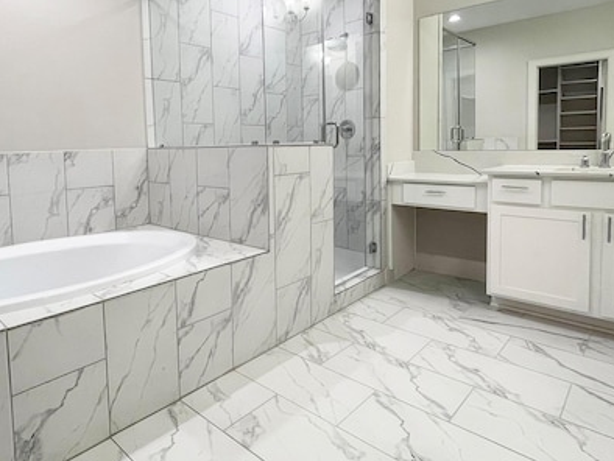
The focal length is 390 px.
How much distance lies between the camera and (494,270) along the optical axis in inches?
97.3

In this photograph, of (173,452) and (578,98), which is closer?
(173,452)

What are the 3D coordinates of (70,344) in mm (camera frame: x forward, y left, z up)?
(1274, 781, -364)

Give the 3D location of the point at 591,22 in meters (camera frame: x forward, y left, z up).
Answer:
(2.29, -1.66, 1.25)

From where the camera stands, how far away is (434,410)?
164 cm

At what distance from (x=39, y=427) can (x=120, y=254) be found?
1.09 m

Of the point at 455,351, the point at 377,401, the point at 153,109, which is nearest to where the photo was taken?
the point at 377,401

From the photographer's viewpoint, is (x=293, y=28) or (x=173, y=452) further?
(x=293, y=28)

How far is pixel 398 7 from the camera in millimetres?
2666

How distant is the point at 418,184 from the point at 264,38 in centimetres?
144

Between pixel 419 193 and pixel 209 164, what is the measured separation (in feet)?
4.70

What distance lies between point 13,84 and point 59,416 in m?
1.65

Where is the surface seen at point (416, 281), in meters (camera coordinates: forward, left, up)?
(3.05, -0.79, -0.34)

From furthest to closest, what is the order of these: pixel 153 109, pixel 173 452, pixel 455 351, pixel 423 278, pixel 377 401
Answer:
pixel 423 278
pixel 153 109
pixel 455 351
pixel 377 401
pixel 173 452

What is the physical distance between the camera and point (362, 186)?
9.51 ft

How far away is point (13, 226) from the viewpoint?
1950mm

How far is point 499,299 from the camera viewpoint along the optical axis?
2.56 meters

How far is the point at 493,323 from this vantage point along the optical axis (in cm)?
240

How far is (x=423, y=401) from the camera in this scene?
170 cm

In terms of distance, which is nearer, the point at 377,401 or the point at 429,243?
the point at 377,401

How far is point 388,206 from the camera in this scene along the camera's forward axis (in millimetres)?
2841

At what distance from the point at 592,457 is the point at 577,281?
1.02 metres

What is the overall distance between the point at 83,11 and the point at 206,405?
2.22 metres
